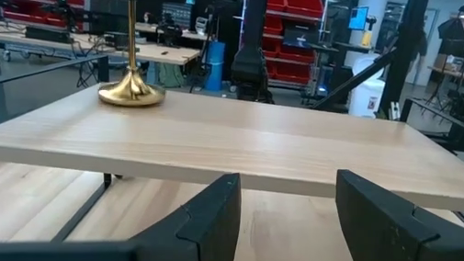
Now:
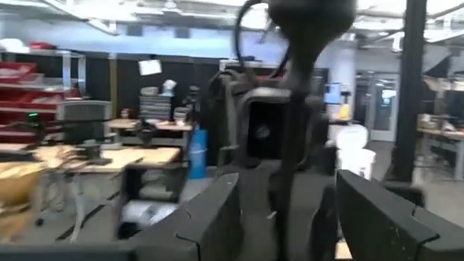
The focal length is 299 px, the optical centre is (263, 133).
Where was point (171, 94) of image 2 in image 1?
[192, 1]
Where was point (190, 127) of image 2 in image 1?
[210, 37]
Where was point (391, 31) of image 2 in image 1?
out of view
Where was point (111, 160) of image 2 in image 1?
[138, 49]
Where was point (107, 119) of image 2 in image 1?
[131, 16]
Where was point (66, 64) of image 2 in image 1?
out of view
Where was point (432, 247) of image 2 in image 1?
on the gripper
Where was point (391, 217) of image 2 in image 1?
on the gripper
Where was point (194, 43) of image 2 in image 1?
out of view
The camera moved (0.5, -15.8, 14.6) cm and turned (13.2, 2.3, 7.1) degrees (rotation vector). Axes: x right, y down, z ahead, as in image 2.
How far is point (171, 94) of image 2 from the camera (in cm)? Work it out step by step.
In image 1: (192, 1)
Lens distortion: small
Corrected for the turn = (192, 1) rotated by (-13.2, -2.3, -7.1) degrees = (174, 86)
Shift in y = 86 - 94 = -8 px, too small to triangulate
Estimated depth ≈ 464.8 cm
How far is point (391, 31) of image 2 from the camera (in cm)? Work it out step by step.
In image 1: out of view, so can't triangulate
Estimated depth ≈ 488.2 cm
